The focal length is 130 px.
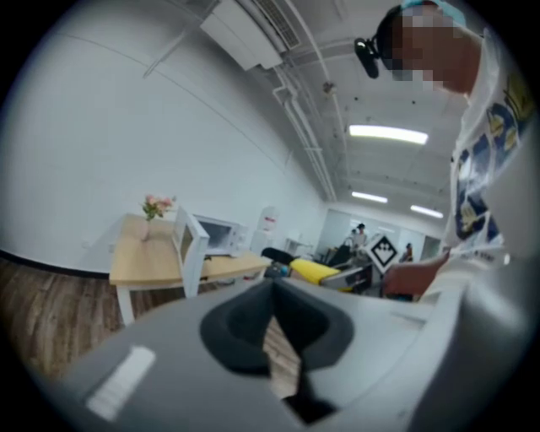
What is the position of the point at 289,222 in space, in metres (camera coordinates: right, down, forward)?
(0.480, 0.167, 3.259)

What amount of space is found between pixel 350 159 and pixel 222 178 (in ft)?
13.454

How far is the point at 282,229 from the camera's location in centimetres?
303.2

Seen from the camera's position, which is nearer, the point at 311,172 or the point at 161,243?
the point at 161,243

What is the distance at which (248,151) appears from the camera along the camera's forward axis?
176.9 cm

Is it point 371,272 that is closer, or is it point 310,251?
point 371,272

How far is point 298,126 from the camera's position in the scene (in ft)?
6.199

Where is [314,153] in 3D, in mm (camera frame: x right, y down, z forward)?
(961, -1407, 2595)

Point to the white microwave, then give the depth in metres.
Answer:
(216,235), 0.910 metres

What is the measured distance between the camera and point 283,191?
2750mm

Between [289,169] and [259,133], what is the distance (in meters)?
1.124

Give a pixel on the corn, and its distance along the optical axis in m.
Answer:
[314, 270], 0.269 m

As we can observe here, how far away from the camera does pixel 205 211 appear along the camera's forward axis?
4.798 ft

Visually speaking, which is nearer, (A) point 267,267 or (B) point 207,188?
(B) point 207,188

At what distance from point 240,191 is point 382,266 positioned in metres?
1.836

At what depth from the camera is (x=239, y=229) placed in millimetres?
861

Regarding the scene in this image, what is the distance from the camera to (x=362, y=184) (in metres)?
4.494

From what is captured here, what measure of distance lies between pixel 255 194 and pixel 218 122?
1181 millimetres

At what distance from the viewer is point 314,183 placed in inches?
160.61
